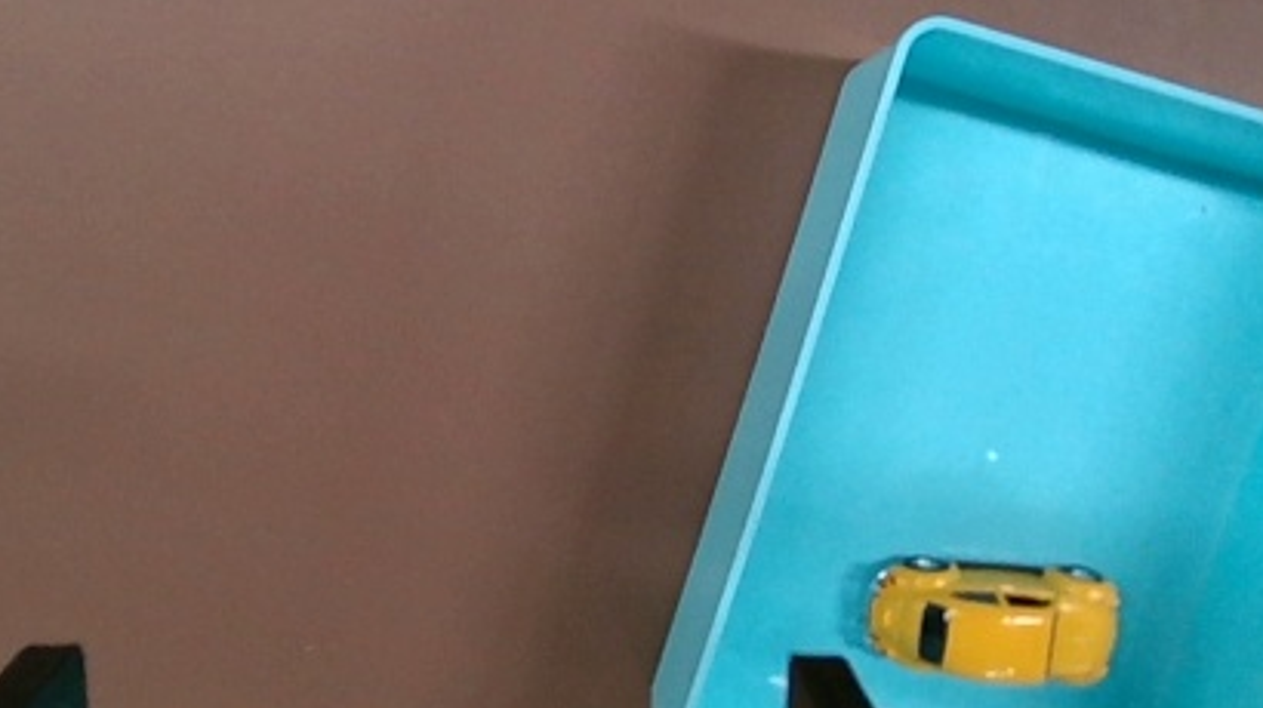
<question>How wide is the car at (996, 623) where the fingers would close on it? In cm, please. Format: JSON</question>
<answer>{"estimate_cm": 4.7}</answer>
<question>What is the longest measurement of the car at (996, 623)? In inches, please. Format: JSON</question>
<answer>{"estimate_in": 4.1}</answer>
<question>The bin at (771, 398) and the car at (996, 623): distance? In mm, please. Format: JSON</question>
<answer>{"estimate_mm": 150}</answer>
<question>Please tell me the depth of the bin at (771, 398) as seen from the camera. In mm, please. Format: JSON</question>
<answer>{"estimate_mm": 442}</answer>
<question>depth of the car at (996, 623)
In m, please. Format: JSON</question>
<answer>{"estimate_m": 0.489}</answer>
